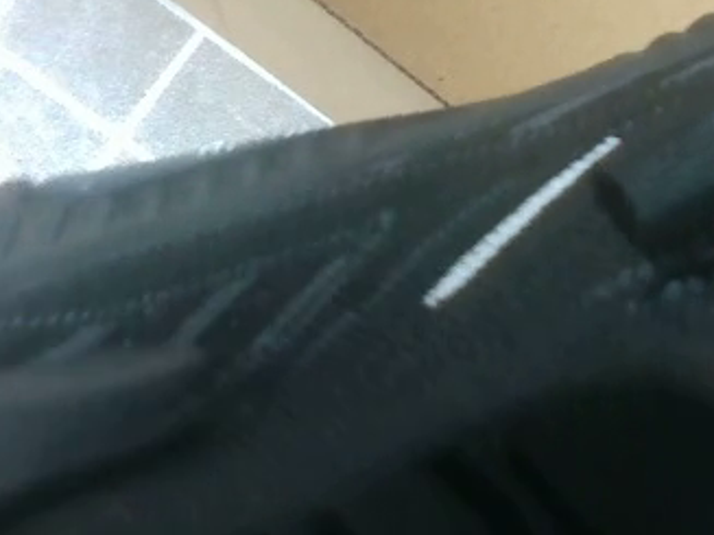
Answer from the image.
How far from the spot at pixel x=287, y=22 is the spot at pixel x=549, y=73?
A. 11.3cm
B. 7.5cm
A
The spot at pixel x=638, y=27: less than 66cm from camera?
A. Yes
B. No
A
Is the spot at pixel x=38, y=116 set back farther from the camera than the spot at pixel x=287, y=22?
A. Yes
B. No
A
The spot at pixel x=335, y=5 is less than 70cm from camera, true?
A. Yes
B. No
A
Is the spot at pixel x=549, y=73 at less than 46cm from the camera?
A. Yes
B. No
A
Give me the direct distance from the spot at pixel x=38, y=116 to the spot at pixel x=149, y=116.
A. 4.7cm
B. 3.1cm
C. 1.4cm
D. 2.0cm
B
